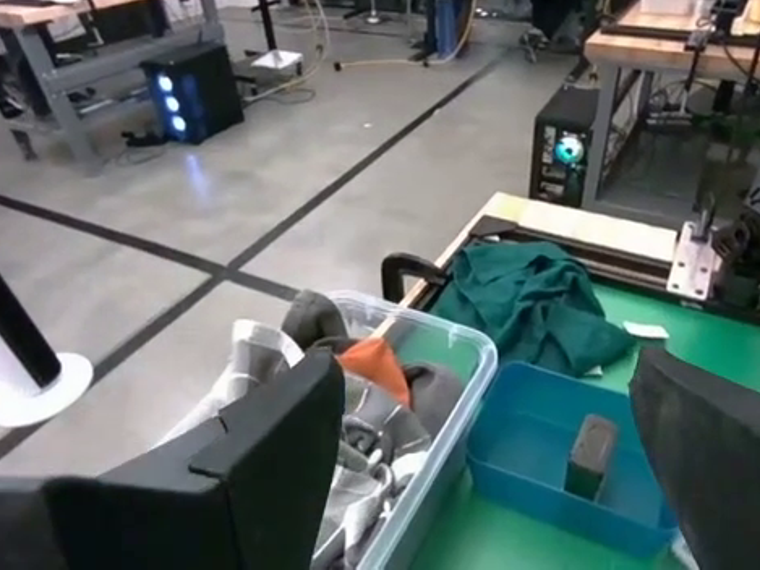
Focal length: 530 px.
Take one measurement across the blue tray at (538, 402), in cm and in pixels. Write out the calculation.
Physical span: about 13.5 cm
Edges: (557, 525), (608, 390)
Span in pixels = sqrt((608 - 557)^2 + (525 - 390)^2) = 144 px
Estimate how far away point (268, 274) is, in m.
2.239
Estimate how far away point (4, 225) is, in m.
2.644
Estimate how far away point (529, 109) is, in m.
3.660
